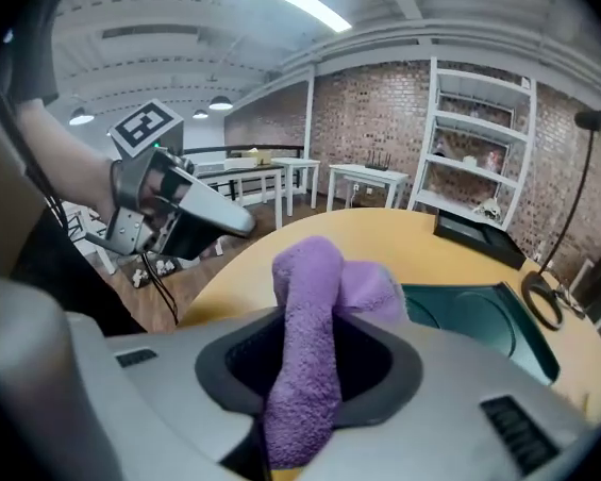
**Which has the larger depth value, pixel column 183, row 99 or pixel column 346, row 155?**
Pixel column 183, row 99.

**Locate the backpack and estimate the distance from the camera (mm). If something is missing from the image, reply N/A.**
N/A

**Distance between pixel column 371, row 234 and the cloth at column 306, row 310 please
If something is missing from the image, reply N/A.**
Approx. 351 millimeters.

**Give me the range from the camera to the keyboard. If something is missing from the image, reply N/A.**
N/A

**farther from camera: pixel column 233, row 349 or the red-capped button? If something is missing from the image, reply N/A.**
N/A

**Measured from the camera, is pixel column 307, row 277 farther than pixel column 422, row 132? Answer yes or no.**
No.

